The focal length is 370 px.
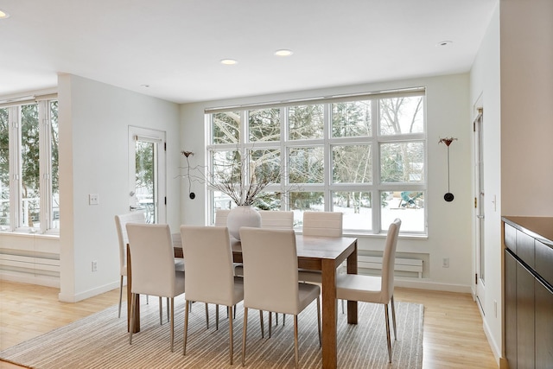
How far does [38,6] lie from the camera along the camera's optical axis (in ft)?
8.29

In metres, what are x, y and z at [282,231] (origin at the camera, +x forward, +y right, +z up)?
(2.45, 0.04, -0.31)

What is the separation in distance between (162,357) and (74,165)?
8.01ft

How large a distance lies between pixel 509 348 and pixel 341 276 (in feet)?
4.02

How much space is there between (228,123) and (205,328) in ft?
10.5

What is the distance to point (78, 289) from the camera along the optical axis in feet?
13.6

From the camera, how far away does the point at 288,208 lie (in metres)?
5.22

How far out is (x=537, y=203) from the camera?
243cm

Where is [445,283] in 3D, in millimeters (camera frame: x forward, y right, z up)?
(4387, 1981, -1155)

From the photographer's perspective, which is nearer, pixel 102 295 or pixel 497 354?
pixel 497 354

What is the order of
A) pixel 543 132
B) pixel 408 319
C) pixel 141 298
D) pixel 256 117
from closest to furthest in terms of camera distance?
pixel 543 132 → pixel 408 319 → pixel 141 298 → pixel 256 117

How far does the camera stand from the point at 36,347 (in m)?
2.95

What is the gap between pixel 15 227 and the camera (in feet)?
17.0

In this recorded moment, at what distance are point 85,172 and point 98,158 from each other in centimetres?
24

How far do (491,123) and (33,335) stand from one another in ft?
13.5

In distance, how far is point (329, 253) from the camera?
8.92 feet

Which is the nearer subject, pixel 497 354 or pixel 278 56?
pixel 497 354

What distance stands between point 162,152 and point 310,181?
2.22 meters

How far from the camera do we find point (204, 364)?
266 centimetres

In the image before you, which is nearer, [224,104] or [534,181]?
[534,181]

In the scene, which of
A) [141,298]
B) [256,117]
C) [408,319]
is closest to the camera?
[408,319]

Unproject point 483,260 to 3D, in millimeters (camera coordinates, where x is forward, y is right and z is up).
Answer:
(3596, 1990, -731)

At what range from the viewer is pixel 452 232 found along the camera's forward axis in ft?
14.3
